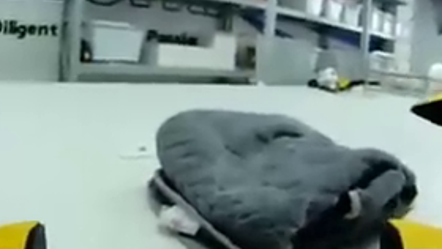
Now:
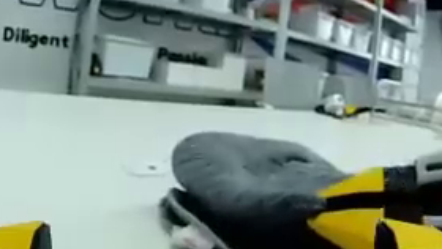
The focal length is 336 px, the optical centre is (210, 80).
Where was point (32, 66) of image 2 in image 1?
[21, 57]
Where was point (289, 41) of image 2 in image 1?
[279, 18]
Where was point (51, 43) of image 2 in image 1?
[39, 32]
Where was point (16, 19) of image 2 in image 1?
[3, 11]
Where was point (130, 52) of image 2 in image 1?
[119, 37]
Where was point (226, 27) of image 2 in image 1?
[215, 6]
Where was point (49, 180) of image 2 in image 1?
[36, 169]
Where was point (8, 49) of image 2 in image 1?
out of view
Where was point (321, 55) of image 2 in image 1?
[311, 31]
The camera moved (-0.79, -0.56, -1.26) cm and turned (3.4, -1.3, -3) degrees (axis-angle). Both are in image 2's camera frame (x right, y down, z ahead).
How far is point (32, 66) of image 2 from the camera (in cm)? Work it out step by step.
Same point in image 1: (21, 57)
Lens distortion: too large to triangulate
Depth ≈ 229.1 cm
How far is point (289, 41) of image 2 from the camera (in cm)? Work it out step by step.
Same point in image 1: (279, 18)
Lens distortion: small
Without the rotation = (279, 18) rotated by (-3.4, 1.3, 3) degrees = (289, 42)
Shift in y = 42 - 41 = 1 px, too small to triangulate
Depth ≈ 357.1 cm
